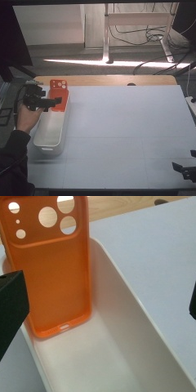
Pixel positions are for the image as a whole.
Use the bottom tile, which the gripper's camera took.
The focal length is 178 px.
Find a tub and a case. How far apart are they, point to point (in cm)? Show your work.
Tub: at (137, 306), depth: about 15.5 cm
Case: at (47, 274), depth: about 17.5 cm
Offset across the image: about 9.0 cm
Depth offset = 17.5 - 15.5 = 2.0 cm
Straight-line distance = sqrt(offset across the image^2 + depth offset^2) = sqrt(9.0^2 + 2.0^2) = 9.2 cm
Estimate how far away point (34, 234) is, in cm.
15.3
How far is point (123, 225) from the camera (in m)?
0.343
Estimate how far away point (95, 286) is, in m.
0.217
